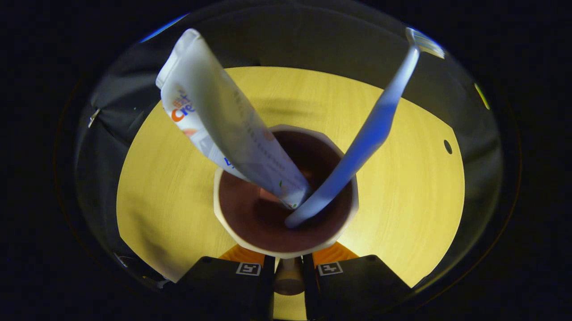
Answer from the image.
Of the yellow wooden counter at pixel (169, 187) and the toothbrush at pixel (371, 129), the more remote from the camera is the yellow wooden counter.
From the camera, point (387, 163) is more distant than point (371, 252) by 54mm.
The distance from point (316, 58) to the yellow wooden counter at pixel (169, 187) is 458mm.
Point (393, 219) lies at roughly 189mm from the camera.
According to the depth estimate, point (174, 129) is 263mm from the camera.
